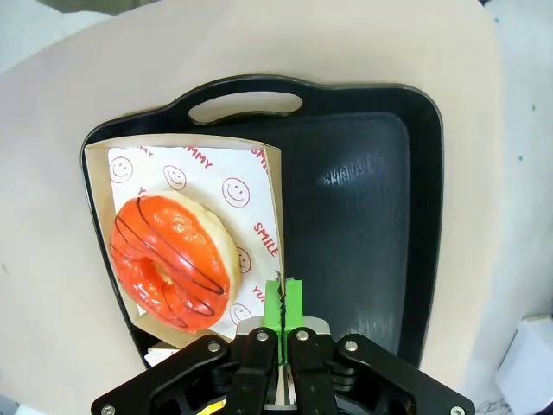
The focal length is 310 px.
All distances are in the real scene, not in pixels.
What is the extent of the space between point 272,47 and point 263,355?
0.686ft

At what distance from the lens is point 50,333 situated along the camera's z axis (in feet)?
1.061

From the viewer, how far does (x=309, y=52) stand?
0.214 m

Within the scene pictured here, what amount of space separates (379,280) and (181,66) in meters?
0.246

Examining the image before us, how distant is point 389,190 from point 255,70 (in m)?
0.141

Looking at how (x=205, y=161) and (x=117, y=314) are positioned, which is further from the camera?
(x=117, y=314)

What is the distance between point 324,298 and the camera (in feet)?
0.896

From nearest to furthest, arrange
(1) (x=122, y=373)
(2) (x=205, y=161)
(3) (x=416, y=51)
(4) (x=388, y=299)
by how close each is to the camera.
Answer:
(2) (x=205, y=161) → (3) (x=416, y=51) → (4) (x=388, y=299) → (1) (x=122, y=373)

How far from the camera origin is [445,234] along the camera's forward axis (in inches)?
9.98

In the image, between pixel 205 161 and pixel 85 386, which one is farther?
pixel 85 386

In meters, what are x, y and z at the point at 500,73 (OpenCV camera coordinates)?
(0.192, -0.123, 0.206)

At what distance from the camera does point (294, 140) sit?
234mm

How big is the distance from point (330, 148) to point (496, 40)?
0.185 meters

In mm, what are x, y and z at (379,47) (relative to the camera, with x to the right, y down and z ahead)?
(76, -127, 209)

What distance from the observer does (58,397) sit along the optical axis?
380mm

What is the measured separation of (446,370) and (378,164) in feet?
0.873

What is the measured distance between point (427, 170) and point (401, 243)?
6.8 centimetres

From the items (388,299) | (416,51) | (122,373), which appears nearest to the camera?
(416,51)

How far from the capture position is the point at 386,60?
0.695ft

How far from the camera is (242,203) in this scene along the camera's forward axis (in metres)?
0.155

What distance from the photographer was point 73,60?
0.218 meters

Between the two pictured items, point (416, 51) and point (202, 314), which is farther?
point (416, 51)

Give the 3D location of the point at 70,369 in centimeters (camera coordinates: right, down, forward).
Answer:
(-30.6, 22.6, 34.4)
